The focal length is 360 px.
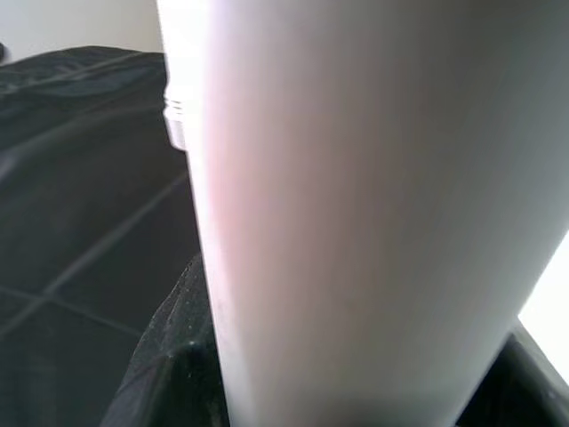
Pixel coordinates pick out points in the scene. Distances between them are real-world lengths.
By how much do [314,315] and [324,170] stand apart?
23 millimetres

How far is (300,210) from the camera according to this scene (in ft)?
0.16

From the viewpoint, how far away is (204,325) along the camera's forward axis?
0.198 feet

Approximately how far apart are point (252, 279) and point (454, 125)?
0.04 m

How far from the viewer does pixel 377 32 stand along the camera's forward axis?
0.128 ft

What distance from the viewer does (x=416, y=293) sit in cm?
5.2

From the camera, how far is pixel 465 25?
38mm

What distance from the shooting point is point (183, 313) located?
0.06 m

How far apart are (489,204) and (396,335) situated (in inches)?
0.93

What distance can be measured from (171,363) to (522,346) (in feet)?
0.19

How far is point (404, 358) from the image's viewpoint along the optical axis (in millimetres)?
57

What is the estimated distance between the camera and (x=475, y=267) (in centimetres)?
5.1

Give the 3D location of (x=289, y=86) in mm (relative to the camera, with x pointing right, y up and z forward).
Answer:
(1, 15, 44)

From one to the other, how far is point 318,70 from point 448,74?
0.58 inches

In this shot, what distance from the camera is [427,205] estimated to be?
4.7 centimetres

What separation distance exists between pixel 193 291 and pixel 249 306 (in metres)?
0.02

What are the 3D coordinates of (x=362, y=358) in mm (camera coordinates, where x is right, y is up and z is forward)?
(12, -24, 57)

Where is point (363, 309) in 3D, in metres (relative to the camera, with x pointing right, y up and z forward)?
(0.012, -0.015, 0.053)
